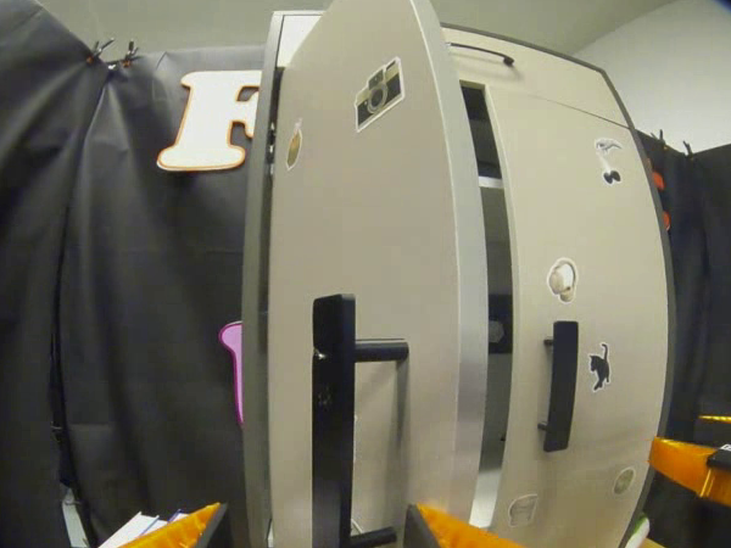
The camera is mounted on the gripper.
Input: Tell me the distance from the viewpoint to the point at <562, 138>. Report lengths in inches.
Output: 17.1
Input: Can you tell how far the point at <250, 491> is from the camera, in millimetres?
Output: 301
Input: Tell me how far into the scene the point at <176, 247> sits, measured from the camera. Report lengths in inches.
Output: 26.1
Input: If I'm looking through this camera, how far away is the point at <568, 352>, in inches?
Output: 13.1
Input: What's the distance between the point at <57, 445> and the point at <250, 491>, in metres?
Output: 0.499
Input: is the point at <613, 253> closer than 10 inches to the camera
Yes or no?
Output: no
